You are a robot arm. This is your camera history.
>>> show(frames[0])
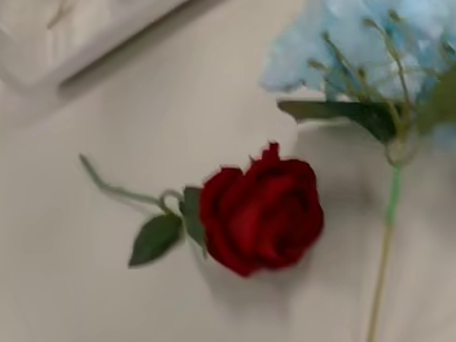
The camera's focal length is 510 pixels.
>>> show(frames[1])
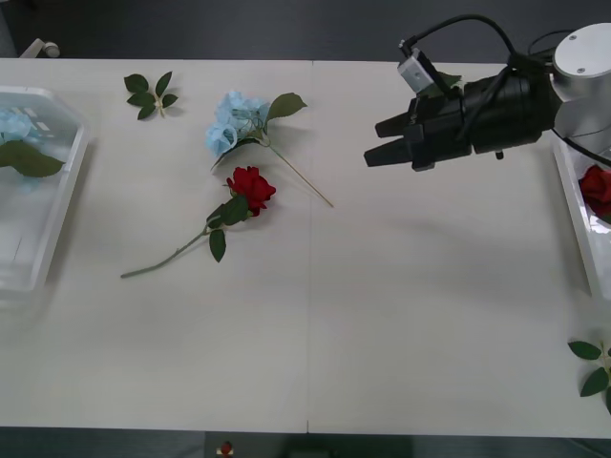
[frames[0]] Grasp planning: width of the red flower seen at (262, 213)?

7.7 centimetres.

